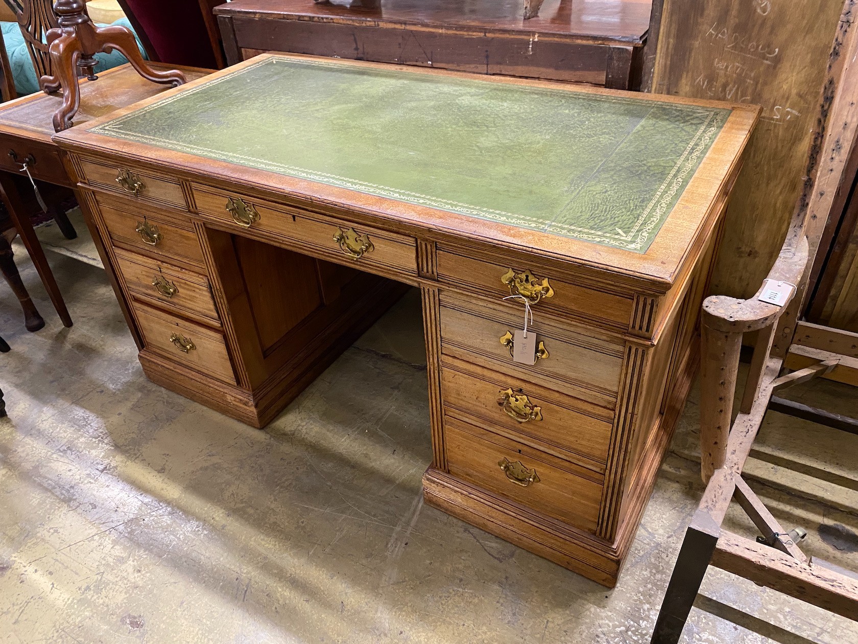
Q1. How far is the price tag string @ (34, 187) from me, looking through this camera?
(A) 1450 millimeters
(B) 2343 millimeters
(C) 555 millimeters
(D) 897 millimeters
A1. B

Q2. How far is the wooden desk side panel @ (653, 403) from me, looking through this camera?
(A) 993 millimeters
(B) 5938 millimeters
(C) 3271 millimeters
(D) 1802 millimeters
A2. D

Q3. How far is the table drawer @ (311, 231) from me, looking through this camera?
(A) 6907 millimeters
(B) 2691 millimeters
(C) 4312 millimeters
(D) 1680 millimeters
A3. D

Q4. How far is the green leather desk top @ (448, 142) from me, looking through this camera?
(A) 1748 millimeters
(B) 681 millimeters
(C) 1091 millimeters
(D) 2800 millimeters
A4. A

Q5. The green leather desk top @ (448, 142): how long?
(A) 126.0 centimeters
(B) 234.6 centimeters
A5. A

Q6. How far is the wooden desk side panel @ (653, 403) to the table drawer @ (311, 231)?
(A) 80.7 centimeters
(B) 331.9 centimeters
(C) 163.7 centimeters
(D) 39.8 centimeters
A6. A

